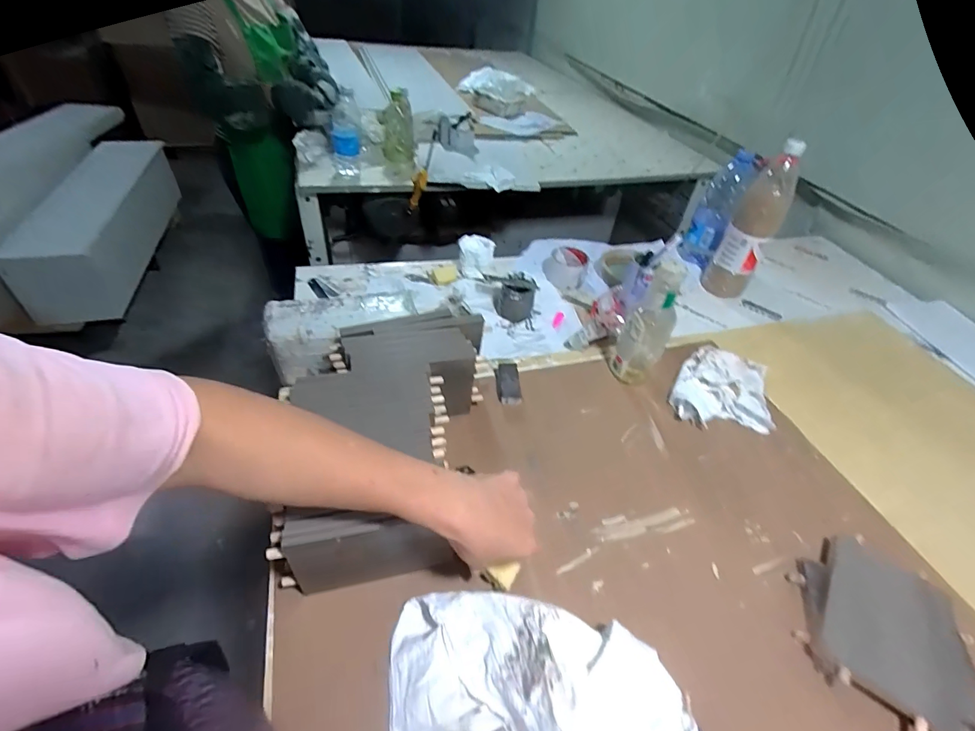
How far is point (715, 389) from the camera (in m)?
0.70
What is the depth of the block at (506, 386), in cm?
68.7
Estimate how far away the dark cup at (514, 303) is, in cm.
84.6
